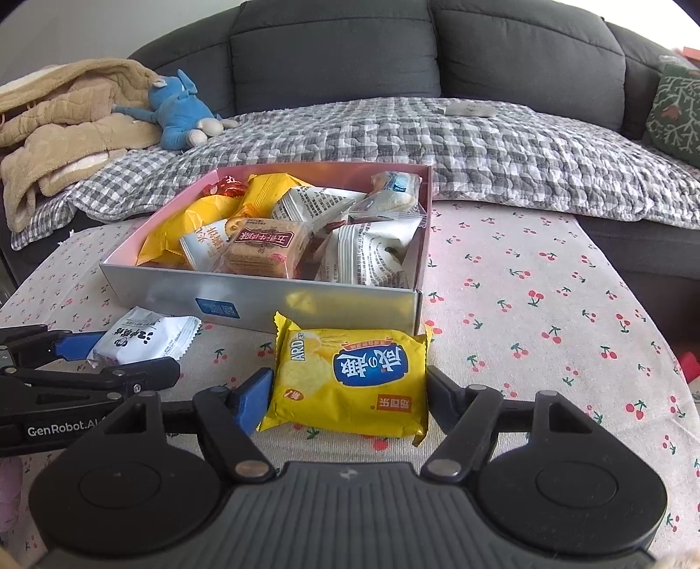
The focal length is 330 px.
**Tell me the distance between the camera and the spot at pixel (291, 347).**
Close to 141 millimeters.

**Q: distance between the spot at pixel (571, 309) and the spot at pixel (499, 488)?**
Around 201 millimeters, point to point.

**What's the difference between how far the spot at pixel (240, 158) is and how far the spot at pixel (571, 309) is from the camera?**
That's about 196 millimeters.

**Estimate the camera's range to the spot at pixel (330, 254).**
Maybe 188 millimeters.

**Could you estimate how far the spot at pixel (607, 246) is from the camera?**
Around 308 millimeters.

**Tell me the distance between the camera and the spot at pixel (499, 488).**
Somewhere near 47 millimeters.

**Work out how far the spot at pixel (194, 548) is from the camera's viewpoint.**
About 34 millimeters.

